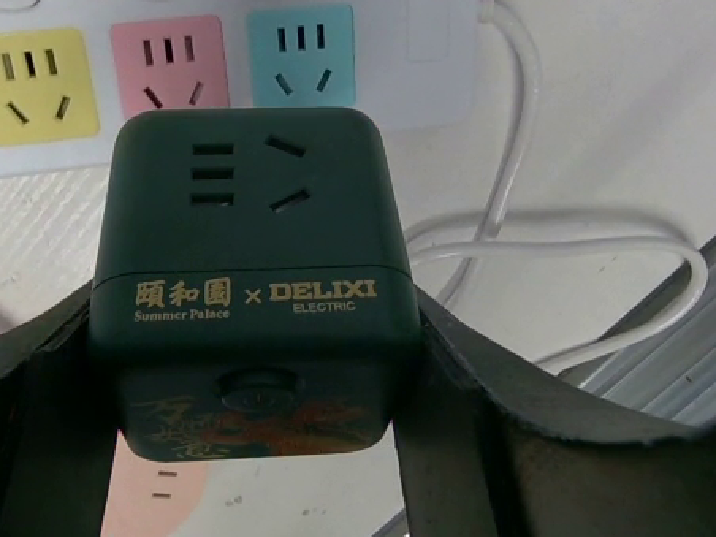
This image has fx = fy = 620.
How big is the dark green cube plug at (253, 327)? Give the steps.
Actual size ≈ 7.1 cm
Edge pixels: (247, 110), (258, 455)
Size in the image = √((258 − 247)² + (455 − 110)²) = 345 px
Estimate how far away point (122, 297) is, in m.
0.102
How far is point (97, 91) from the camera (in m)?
0.193
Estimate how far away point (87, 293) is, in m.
0.124
